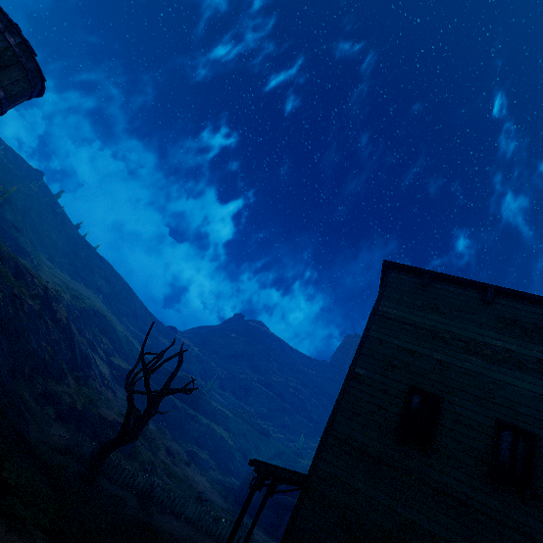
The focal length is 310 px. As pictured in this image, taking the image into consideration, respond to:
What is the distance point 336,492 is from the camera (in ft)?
24.1

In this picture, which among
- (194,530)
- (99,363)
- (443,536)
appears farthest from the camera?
(99,363)

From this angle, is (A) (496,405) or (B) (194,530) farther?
(B) (194,530)

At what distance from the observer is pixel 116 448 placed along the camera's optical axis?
12037mm

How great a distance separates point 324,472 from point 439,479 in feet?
8.49

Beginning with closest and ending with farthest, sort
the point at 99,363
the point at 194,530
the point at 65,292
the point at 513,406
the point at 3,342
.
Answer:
the point at 513,406 < the point at 194,530 < the point at 3,342 < the point at 99,363 < the point at 65,292

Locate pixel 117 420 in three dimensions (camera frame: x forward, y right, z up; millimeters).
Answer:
(22231, -11289, -10955)

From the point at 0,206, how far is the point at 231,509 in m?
51.2

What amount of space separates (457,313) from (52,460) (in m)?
15.7

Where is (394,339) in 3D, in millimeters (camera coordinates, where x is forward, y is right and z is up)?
(9551, 3708, -2081)

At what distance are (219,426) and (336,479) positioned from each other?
57081 millimetres

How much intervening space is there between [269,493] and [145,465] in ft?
42.3

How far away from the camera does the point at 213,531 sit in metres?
15.4

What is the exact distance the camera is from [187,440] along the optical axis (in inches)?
1784

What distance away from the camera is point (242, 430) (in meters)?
62.3

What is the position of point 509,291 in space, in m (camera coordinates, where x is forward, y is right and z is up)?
(9.67, 7.14, -0.63)

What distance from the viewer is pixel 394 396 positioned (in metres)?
8.51

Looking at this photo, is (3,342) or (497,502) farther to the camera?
(3,342)

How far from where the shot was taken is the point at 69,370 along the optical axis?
24.6 metres

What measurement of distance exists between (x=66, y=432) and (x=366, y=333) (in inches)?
713

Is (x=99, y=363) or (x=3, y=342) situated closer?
(x=3, y=342)

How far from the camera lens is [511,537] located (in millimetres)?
6390

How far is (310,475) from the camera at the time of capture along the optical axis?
7.62 metres
